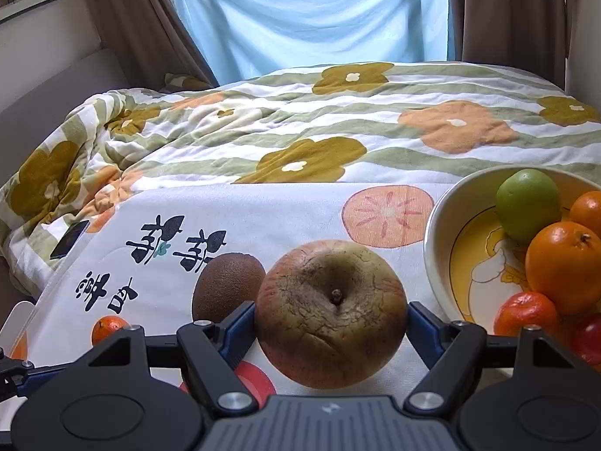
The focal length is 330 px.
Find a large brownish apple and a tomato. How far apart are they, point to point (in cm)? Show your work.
Large brownish apple: pixel (330, 314), depth ≈ 11.5 cm
Tomato: pixel (592, 340), depth ≈ 13.0 cm
Difference across the image ≈ 15.1 cm
Depth difference = 13.0 - 11.5 = 1.5 cm
Distance = √(difference across the image² + depth difference²) = √(15.1² + 1.5²) = 15.2 cm
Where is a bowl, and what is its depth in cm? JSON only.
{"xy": [474, 265], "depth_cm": 21.2}
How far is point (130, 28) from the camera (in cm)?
119.6
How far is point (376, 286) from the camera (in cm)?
12.1
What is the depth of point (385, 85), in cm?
93.8
